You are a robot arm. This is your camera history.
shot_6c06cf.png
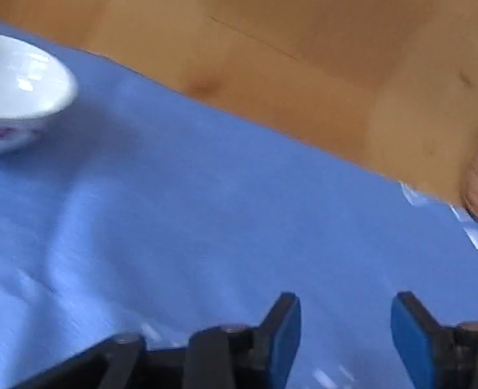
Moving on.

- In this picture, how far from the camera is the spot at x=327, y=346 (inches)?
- 9.2 inches.
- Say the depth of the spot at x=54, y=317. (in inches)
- 7.3 inches.
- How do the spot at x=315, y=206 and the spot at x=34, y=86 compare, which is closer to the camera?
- The spot at x=34, y=86.
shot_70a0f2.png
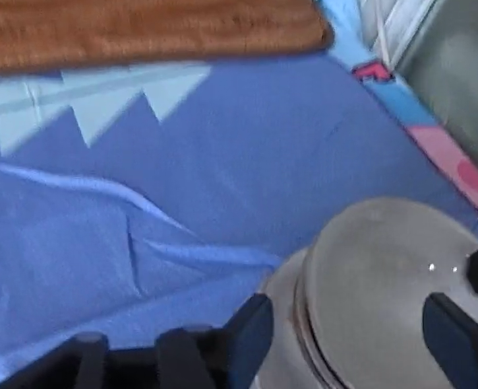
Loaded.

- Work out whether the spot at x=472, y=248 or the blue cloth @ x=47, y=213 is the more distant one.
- The blue cloth @ x=47, y=213.
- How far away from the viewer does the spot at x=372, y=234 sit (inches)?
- 6.8 inches.
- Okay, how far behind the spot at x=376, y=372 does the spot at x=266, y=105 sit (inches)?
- 7.7 inches.
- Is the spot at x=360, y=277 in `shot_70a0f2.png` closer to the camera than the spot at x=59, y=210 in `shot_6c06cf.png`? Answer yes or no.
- Yes.
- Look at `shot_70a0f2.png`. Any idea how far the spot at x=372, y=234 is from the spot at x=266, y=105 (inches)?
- 7.2 inches.
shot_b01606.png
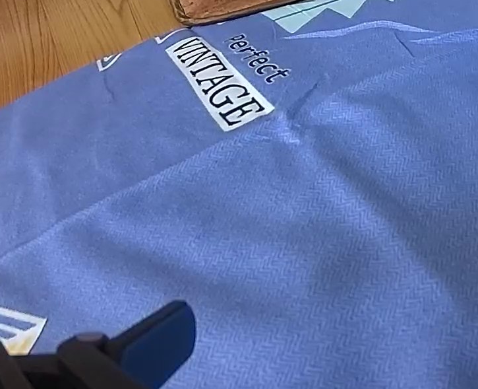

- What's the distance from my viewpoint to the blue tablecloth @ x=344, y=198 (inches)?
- 9.1 inches.
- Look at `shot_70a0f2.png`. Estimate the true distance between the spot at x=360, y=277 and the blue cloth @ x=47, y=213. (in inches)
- 6.2 inches.
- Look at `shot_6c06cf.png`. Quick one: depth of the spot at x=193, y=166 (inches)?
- 12.3 inches.
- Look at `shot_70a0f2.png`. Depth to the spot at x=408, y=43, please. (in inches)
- 20.8 inches.
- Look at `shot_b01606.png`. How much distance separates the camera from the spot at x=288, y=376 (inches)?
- 7.0 inches.
